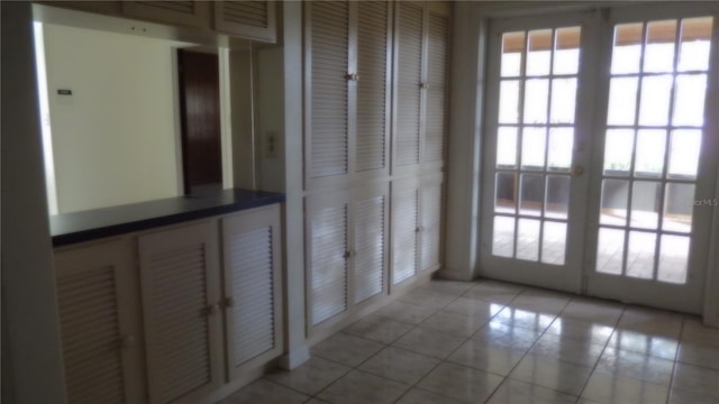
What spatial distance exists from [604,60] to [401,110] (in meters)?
1.41

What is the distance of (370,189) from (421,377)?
1.12 metres

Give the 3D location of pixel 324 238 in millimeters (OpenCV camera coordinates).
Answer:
(-191, 197, 2801)

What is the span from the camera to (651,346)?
2914mm

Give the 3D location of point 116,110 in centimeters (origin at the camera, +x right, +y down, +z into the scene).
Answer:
(-116, -44, 249)

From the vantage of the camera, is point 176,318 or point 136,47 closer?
point 176,318

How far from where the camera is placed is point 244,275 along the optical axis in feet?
7.69

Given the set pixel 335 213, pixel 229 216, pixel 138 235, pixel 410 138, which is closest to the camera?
pixel 138 235

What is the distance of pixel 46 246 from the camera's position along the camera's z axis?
1.53 m

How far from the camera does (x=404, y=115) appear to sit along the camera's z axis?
11.1 feet

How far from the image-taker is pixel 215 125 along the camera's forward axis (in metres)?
2.67

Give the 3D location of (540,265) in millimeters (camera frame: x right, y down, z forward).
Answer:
(1350, 472, 3867)

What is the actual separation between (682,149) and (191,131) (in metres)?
2.97

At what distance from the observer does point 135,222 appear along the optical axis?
1841 millimetres

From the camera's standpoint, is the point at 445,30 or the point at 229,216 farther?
the point at 445,30

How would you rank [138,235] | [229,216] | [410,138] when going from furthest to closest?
[410,138], [229,216], [138,235]

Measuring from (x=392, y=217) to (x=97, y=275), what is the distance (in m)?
1.96

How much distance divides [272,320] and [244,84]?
116cm

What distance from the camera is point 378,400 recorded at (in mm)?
2365

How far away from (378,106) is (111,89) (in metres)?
1.44

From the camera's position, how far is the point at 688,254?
3354 millimetres

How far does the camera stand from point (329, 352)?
9.27 ft

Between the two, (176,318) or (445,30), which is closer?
(176,318)
